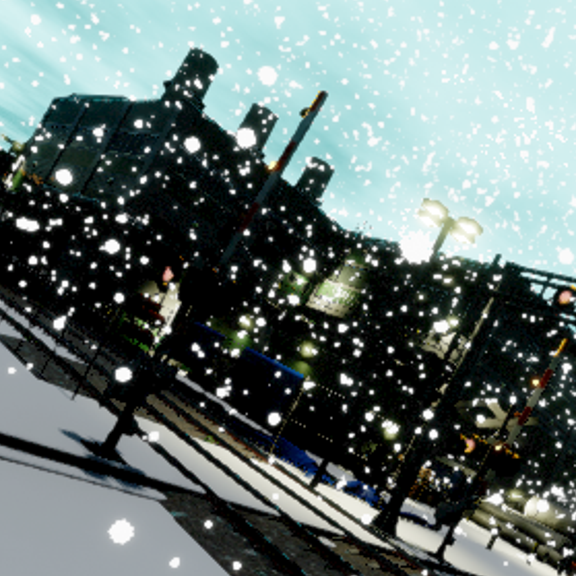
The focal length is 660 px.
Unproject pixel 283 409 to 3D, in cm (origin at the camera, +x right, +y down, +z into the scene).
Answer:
(-6, 468, 2445)

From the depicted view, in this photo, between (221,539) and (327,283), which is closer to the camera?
(221,539)

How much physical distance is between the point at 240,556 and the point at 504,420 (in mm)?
11293

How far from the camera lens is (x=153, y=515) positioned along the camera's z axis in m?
10.7

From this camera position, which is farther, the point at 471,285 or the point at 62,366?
the point at 471,285

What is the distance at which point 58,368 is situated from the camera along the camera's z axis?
18.9 metres

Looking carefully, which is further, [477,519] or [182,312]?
[477,519]

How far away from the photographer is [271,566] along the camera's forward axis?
10308 mm

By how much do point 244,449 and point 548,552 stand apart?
26.1 m

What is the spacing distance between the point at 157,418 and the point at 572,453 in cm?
4183

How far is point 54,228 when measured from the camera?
39.7 m

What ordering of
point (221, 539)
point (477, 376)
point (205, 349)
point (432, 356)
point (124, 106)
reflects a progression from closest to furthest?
point (221, 539), point (205, 349), point (432, 356), point (477, 376), point (124, 106)

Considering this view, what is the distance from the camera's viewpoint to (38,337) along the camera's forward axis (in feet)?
76.6

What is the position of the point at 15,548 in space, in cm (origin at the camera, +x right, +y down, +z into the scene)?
(-290, 285, 716)

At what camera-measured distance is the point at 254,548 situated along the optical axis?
426 inches

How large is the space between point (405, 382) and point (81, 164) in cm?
2860

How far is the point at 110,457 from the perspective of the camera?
11.7 metres

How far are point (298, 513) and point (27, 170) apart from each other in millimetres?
51377

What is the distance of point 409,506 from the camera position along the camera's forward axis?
31137 millimetres

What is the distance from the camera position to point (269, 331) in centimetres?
4011

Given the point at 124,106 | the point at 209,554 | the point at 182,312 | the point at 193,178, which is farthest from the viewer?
the point at 124,106

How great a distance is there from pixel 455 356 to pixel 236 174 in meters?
19.0

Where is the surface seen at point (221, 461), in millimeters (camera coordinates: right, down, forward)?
(-1652, 4601, 17015)
